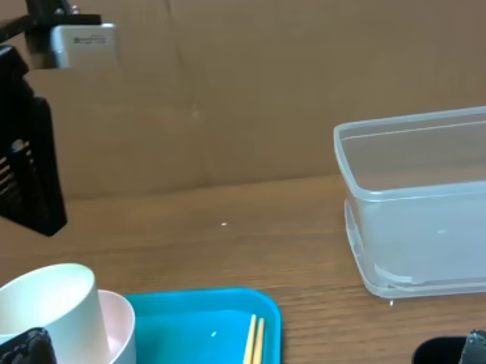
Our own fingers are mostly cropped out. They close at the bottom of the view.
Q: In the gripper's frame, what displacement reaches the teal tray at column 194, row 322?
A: Shift 6 centimetres left, 19 centimetres down and 22 centimetres forward.
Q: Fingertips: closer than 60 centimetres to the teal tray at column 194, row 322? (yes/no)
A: Yes
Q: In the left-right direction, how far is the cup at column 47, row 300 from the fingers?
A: Around 15 centimetres left.
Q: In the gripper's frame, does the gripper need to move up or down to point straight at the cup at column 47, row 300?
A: In the gripper's frame, the vertical direction toward the cup at column 47, row 300 is down.
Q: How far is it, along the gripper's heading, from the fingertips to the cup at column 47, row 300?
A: About 17 centimetres.
